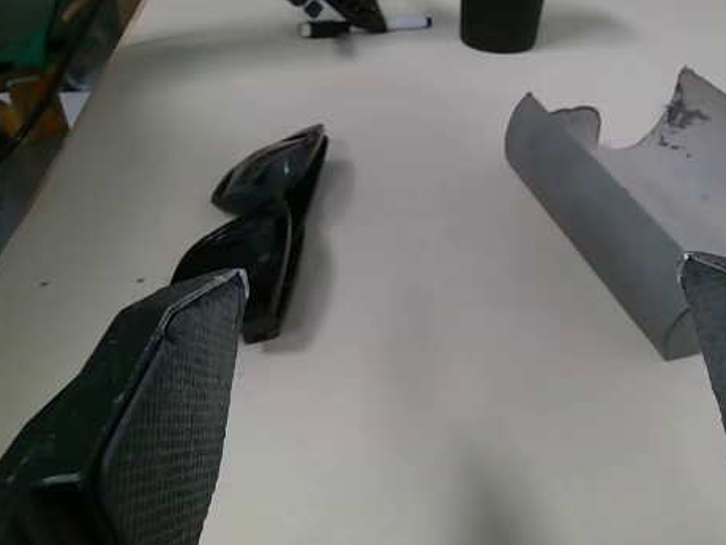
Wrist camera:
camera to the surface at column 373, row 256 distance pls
26.7 centimeters

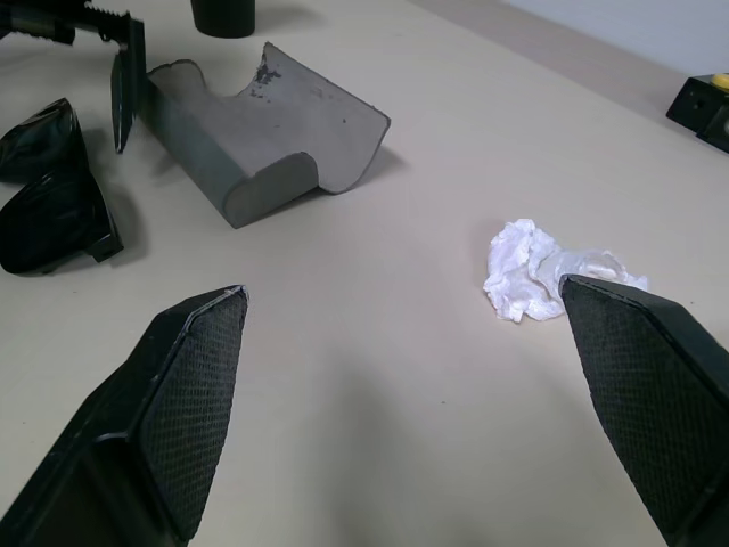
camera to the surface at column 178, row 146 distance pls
25.3 centimeters

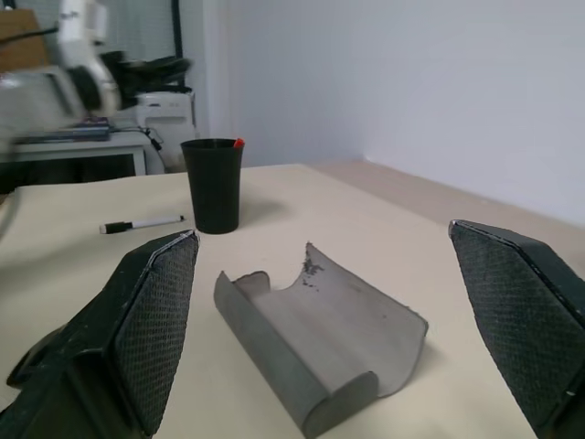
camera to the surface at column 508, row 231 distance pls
8.0 centimeters

